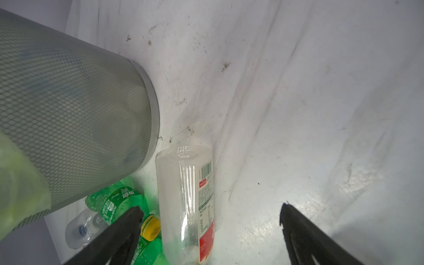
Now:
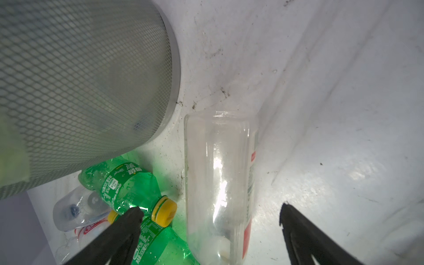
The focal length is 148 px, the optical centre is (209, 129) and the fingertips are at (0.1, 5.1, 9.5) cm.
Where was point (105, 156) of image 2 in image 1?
[106, 183]
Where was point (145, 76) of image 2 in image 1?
[130, 125]
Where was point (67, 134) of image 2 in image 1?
[74, 173]
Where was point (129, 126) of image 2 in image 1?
[120, 160]
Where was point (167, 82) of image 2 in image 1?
[148, 124]
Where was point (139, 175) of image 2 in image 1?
[132, 198]
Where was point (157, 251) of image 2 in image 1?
[149, 257]
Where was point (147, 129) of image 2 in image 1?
[135, 161]
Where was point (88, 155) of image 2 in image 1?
[91, 185]
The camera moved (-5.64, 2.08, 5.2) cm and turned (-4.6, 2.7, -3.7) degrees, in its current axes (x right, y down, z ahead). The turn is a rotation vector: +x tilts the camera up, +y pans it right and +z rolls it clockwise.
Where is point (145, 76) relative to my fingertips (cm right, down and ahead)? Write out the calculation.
Match in image 1: (130, 125)
Lens distortion: small, but non-square pixels can throw off triangulation
Depth by eye ≈ 14.9 cm
Right of the camera ≈ -6.4 cm
Down from the camera ≈ -4.9 cm
From the fingertips = (right, down, depth) - fingertips = (-6.4, -4.9, 14.9) - (0.1, 5.1, 9.5) = (-6.5, -10.0, 5.4) cm
Between the fingers? no
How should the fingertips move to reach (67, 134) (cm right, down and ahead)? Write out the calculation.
Match in image 1: (74, 173)
Lens distortion: small, but non-square pixels can throw off triangulation
Depth by eye ≈ 10.3 cm
Right of the camera = (x - centre x) · depth / focal length = (67 - 209) · 10.3 / 148 = -9.9 cm
Down from the camera = (y - centre y) · depth / focal length = (134 - 129) · 10.3 / 148 = 0.3 cm
From the fingertips = (right, down, depth) - fingertips = (-9.9, 0.3, 10.3) - (0.1, 5.1, 9.5) = (-10.0, -4.8, 0.8) cm
Between the fingers? no
